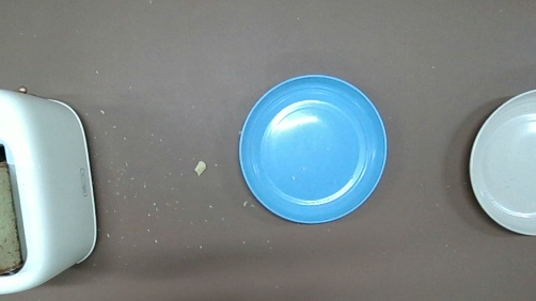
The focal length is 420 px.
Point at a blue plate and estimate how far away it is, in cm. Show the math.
Location: (314, 136)
Opposite edges: (312, 75), (312, 222)
Size in pixels = 222 - 75 = 147 px
True size ≈ 20.0 cm
Distance from the camera = focal length × true size / size in pixels = 420 × 20.0 / 147 = 57.1 cm
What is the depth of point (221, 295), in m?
0.611
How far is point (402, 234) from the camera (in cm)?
59.3
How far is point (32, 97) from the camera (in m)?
0.475
